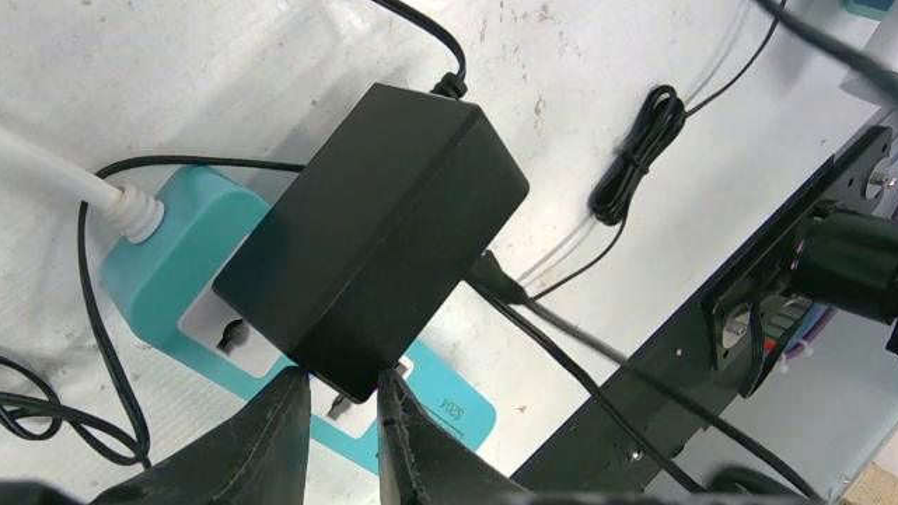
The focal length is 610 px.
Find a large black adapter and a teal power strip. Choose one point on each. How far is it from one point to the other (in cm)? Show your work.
Large black adapter: at (342, 274), depth ~ 13.3 cm
Teal power strip: at (157, 271), depth ~ 15.2 cm
Difference across the image ~ 4.7 cm
Depth difference = 15.2 - 13.3 = 1.9 cm
Straight-line distance = sqrt(difference across the image**2 + depth difference**2) = sqrt(4.7**2 + 1.9**2) = 5.1 cm
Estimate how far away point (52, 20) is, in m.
0.15
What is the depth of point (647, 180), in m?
0.30
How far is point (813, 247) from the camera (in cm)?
38.0
